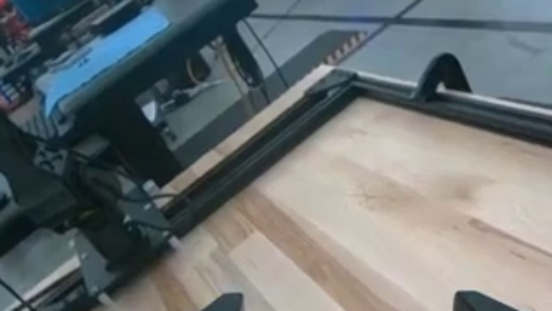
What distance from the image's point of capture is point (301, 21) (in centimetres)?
446.8

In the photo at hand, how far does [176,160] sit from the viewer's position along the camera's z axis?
1.085 metres

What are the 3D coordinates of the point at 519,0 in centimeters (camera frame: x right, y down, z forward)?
(121.6, -76.5, 284.3)

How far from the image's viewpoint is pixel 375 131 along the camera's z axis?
670 mm

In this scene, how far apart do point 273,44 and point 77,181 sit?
384.7 centimetres

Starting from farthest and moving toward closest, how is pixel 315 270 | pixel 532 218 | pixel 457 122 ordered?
1. pixel 457 122
2. pixel 315 270
3. pixel 532 218

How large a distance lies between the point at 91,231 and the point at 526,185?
1.591 feet

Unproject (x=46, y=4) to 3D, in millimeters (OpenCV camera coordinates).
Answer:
(-445, -290, 1136)

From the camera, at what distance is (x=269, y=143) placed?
76.9cm

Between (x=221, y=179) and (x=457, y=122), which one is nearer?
(x=457, y=122)

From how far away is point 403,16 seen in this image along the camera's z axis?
11.377 ft

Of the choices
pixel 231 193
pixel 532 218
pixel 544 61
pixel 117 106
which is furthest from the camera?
pixel 544 61

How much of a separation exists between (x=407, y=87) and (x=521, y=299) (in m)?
0.352

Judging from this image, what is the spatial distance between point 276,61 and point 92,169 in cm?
339.4

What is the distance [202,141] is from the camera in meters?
3.350

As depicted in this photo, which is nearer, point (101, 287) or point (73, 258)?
point (101, 287)

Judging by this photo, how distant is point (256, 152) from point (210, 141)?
2528mm

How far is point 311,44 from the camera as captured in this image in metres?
3.915

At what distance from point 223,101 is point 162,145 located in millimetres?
2660

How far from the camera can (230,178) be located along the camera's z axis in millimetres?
748

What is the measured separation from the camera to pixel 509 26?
2.692 metres

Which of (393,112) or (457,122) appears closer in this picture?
(457,122)

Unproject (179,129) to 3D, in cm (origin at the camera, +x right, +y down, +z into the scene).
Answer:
(-62.4, -16.2, 372.0)
